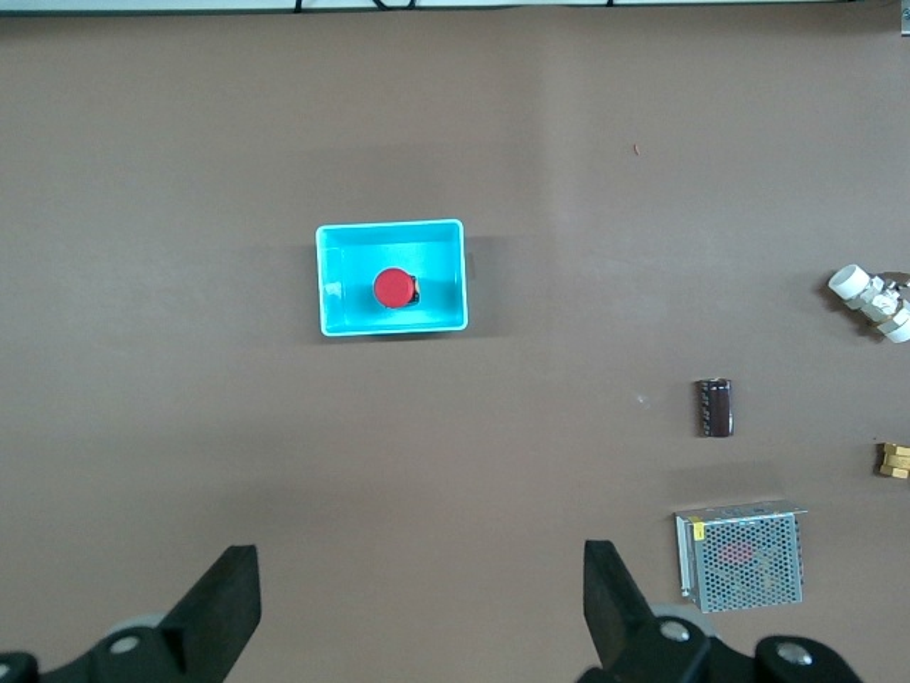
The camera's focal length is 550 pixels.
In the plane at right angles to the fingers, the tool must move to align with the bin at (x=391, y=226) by 2.3 inches left and 5.8 inches up.
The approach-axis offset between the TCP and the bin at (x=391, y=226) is 15.7 inches.
